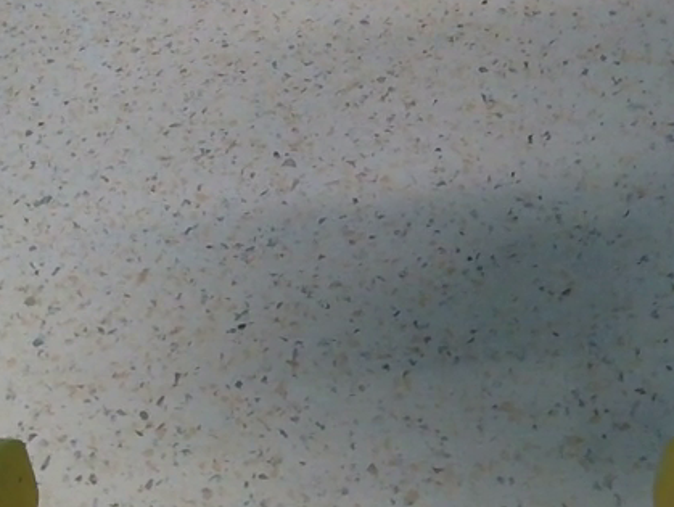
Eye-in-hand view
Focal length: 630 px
Query: Tell me the distance from the viewpoint to the spot at 380,211. Roughly is fine. Don't use digits.
Result: two hundred thirty-five millimetres
Query: Is the spot at 494,163 or is the spot at 357,393 the farther one from the camera?
Result: the spot at 494,163
Query: The spot at 184,395: more than 500 millimetres from the lens or not? True or false?
Result: false
Query: How much larger is the depth of the spot at 79,105 than that of the spot at 12,330? Roughly is fine. Don't use digits.
Result: forty-six millimetres
